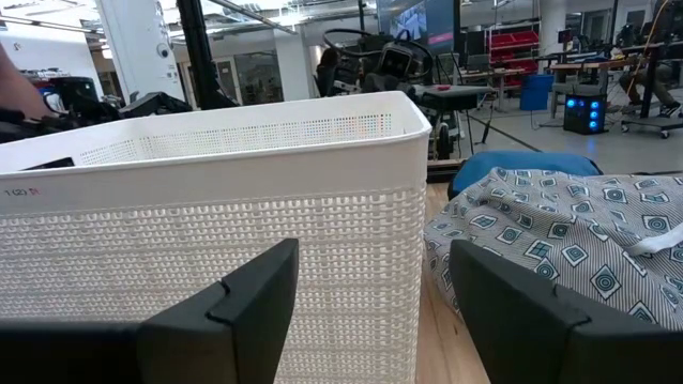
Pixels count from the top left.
In this image, the depth of point <616, 181> is roughly 34.9 centimetres.
The camera depth at point <249, 342> is 6.6 centimetres.
From the look of it, point <547, 254> is 28.5 centimetres from the camera.
Of point <644, 203> and point <643, 45>, the one in front from the camera's view is point <644, 203>.
The direct distance between point <285, 34> and point <616, 181> works out to 543.2 centimetres.
Point <547, 254> and point <644, 203> are 11.0 centimetres apart.
